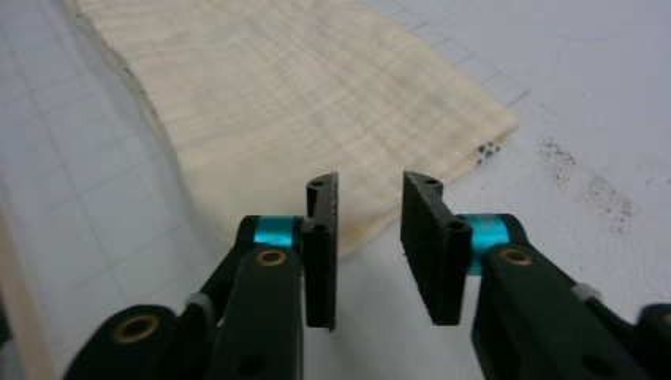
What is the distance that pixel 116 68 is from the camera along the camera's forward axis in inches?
7.44

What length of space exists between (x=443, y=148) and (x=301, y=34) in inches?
4.55

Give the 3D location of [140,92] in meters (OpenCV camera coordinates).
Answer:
(-0.102, -0.051, 0.179)

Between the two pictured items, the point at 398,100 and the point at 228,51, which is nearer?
the point at 398,100

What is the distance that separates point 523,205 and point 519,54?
0.358 feet

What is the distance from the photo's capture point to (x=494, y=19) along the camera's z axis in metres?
0.225

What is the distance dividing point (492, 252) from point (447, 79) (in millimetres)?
130

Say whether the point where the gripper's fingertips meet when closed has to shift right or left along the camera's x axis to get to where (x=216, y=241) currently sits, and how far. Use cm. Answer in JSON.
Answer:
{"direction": "left", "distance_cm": 5.6}

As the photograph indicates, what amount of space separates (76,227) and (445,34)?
8.70 inches

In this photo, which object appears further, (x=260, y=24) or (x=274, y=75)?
(x=260, y=24)

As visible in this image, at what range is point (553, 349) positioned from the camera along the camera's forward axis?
4.7cm

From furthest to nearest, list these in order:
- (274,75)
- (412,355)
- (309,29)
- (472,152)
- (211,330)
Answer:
(309,29) > (274,75) > (472,152) > (412,355) > (211,330)

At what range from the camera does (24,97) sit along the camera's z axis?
17.5 centimetres

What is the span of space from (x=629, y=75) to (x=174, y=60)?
0.262 m

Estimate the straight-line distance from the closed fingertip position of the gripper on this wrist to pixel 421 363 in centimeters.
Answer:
5.6

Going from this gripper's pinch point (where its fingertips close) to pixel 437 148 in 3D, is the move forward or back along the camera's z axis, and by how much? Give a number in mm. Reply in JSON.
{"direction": "forward", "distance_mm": 49}

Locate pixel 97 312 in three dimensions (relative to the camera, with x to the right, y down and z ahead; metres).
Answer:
(-0.084, 0.044, 0.120)

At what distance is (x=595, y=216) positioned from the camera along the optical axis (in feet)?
0.485

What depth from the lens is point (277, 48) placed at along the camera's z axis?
0.202m

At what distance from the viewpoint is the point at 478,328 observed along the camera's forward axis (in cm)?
7.1

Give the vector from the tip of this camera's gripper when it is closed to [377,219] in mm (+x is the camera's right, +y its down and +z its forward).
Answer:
(8, 6, 28)

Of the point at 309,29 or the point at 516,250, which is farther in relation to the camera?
the point at 309,29

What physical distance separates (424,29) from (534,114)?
87 millimetres

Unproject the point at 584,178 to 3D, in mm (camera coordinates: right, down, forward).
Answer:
(116, -5, 159)

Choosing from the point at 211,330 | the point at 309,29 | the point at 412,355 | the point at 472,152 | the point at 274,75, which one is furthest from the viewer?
the point at 309,29

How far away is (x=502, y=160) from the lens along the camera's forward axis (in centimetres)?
16.2

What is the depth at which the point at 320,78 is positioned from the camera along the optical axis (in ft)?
0.621
